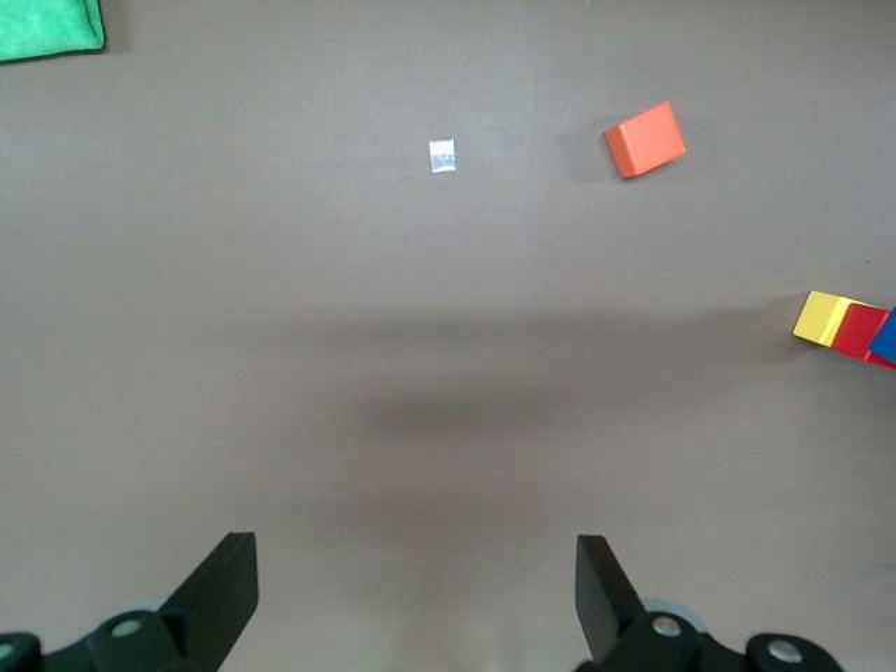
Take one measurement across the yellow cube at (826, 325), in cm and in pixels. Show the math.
True size: about 4.9 cm
Endpoints: (819, 343), (838, 296)
Apparent size = sqrt((838 - 819)^2 + (343 - 296)^2) = 51 px
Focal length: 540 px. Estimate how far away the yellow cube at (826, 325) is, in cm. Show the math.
Distance from the camera = focal length * true size / apparent size = 540 * 4.9 / 51 = 51.9 cm
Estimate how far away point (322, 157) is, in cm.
53.5
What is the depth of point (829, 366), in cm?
58.6
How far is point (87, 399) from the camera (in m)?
0.60
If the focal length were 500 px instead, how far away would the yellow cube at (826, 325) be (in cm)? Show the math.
Distance from the camera = focal length * true size / apparent size = 500 * 4.9 / 51 = 48.0 cm
